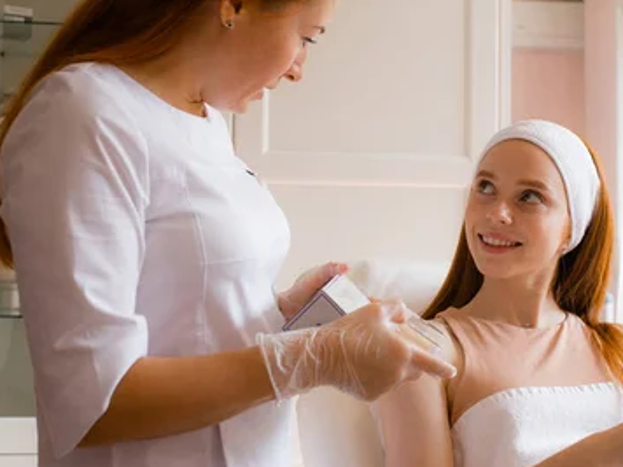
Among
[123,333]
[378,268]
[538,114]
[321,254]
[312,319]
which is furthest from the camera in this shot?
[538,114]

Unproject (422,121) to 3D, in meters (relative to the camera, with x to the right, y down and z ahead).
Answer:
(0.26, -0.26, 2.23)

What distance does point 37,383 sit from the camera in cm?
97

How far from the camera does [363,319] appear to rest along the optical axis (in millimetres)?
1010

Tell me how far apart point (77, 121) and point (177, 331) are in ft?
0.82

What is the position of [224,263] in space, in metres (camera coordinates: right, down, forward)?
(-0.09, 0.03, 1.03)

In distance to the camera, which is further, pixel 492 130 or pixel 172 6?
pixel 492 130

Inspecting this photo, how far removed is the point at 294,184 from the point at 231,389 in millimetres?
1290

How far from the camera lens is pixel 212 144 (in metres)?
1.10

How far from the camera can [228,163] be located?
1.12 metres

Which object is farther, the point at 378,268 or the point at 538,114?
the point at 538,114

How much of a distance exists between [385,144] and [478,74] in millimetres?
274

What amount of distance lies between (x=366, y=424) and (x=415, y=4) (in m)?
1.15

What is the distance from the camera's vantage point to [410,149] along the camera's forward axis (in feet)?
7.30

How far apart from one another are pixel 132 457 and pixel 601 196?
35.2 inches

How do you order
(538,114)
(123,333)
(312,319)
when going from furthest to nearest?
(538,114) → (312,319) → (123,333)

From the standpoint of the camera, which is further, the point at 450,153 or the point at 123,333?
the point at 450,153

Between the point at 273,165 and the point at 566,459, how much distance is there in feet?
3.84

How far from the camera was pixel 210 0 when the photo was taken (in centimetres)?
105

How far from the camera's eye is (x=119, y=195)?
3.06 feet

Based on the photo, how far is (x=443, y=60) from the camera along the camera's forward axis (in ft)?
7.32

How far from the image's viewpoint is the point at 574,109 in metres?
2.65

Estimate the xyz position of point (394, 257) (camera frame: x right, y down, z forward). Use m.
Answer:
(0.19, 0.06, 2.20)
